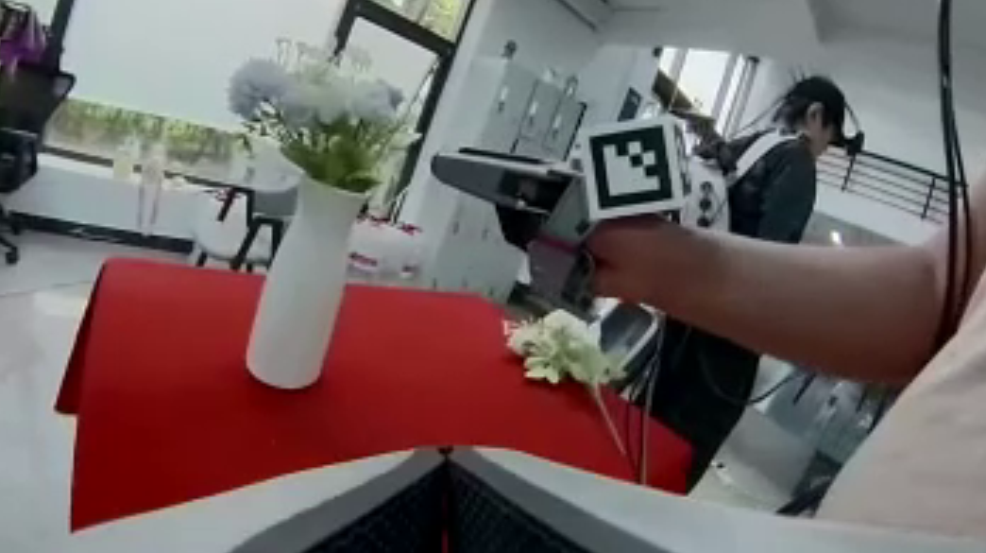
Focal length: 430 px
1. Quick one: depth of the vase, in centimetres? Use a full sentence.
The vase has a depth from the camera of 43.9 centimeters.
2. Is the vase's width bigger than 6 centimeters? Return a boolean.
true
